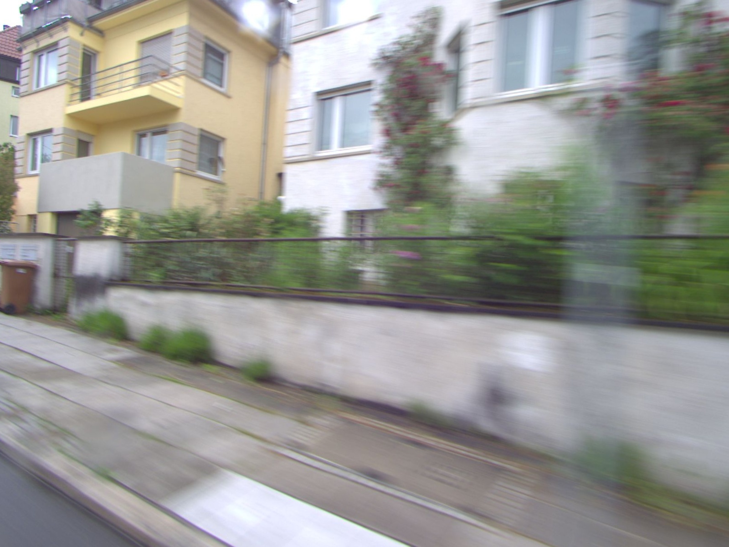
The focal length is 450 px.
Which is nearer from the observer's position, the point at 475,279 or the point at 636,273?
the point at 636,273

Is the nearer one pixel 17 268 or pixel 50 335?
pixel 50 335

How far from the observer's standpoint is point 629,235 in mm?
3711

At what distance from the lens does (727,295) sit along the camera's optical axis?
3.24 meters

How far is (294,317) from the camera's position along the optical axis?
5.12 m

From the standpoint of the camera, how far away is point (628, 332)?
137 inches

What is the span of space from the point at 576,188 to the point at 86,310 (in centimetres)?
706

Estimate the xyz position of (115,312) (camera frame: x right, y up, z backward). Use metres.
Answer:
(-3.77, -0.56, -6.86)

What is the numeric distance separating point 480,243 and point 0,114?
46.0 metres

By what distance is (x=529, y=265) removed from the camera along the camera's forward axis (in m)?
4.33

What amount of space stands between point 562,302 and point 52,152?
18222mm

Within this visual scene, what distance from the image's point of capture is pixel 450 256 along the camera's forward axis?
198 inches

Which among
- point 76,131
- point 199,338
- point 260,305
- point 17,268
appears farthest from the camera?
point 76,131

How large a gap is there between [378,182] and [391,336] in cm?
624

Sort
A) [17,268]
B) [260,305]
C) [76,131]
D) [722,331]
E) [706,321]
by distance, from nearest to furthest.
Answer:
[722,331]
[706,321]
[260,305]
[17,268]
[76,131]

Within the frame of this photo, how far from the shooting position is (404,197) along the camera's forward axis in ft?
29.3

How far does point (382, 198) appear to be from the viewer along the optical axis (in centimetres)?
1032

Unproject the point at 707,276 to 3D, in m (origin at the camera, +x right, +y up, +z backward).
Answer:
(2.64, -0.02, -3.42)

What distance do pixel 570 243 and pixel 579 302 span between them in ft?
1.66

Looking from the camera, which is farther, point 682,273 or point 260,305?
point 260,305

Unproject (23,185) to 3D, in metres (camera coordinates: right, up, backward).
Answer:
(-12.93, 3.20, -17.31)

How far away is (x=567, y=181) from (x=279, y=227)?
291 inches

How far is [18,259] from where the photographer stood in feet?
28.8
